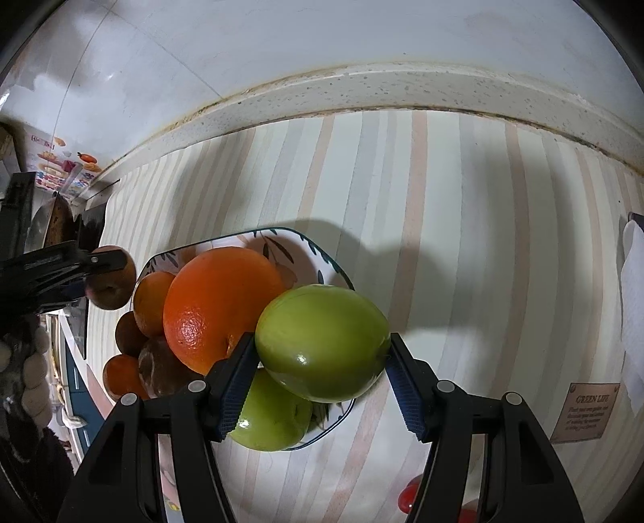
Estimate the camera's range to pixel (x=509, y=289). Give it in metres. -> Approx. 0.13 m.
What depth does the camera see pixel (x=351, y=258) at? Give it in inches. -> Approx. 7 in.
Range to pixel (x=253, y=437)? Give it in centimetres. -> Approx. 11 cm.
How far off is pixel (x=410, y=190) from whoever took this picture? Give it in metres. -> Approx. 0.16 m.
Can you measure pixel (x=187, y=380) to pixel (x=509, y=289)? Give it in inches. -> Approx. 9 in.
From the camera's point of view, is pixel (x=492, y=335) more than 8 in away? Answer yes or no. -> No.
